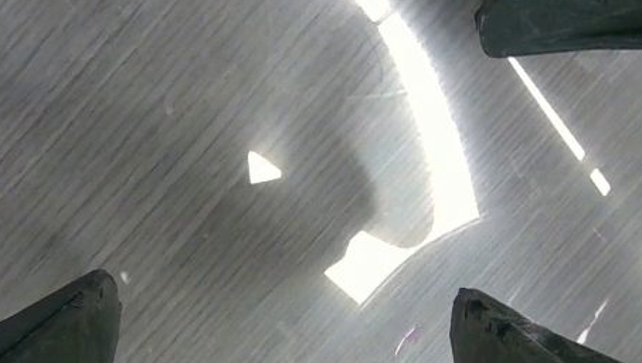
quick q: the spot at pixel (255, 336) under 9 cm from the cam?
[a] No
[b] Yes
a
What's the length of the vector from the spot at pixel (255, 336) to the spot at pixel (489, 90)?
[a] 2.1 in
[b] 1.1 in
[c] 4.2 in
c
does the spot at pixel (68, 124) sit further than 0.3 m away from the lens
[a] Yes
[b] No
b
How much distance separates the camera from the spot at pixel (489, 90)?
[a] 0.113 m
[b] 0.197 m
b
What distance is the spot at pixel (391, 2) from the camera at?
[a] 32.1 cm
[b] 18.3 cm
b
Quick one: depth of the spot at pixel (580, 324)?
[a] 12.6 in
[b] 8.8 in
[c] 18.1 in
b
